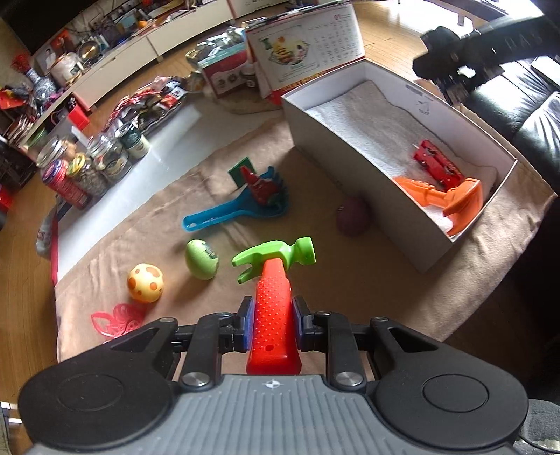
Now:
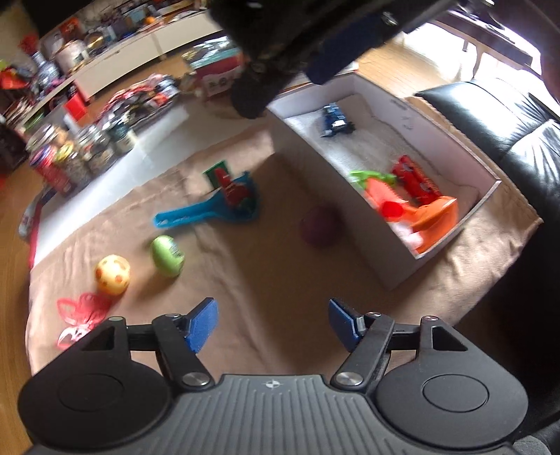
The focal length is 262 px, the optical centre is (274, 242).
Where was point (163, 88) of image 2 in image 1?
[170, 89]
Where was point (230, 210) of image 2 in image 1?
[260, 206]
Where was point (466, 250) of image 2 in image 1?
[489, 228]
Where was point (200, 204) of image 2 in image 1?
[228, 203]
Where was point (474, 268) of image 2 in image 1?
[498, 245]
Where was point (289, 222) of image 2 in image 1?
[320, 213]
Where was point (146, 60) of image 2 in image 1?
[143, 64]
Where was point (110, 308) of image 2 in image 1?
[146, 317]
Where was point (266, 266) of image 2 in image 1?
hidden
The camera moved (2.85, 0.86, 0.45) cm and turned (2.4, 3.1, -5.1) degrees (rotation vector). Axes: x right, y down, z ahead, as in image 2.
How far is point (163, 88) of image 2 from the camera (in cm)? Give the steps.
Same point in image 1: (170, 89)
Lens distortion: too large to triangulate
Estimated depth ≈ 58.5 cm
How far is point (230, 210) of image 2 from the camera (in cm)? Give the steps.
Same point in image 1: (260, 206)
Lens distortion: small
Without the rotation = (260, 206) rotated by (-2.4, -3.1, 5.1) degrees = (249, 215)
Parallax in x = 249 − 230 = 19 px
Pixels from centre = 249 − 274 = -25 px
Depth = (focal length × move right − pixels from centre × move ahead) ÷ parallax = (262 × 2.85 − (-25) × 0.45) ÷ 19 = (746.7 − (-11.25)) ÷ 19 = 757.95 ÷ 19 = 39.9 cm
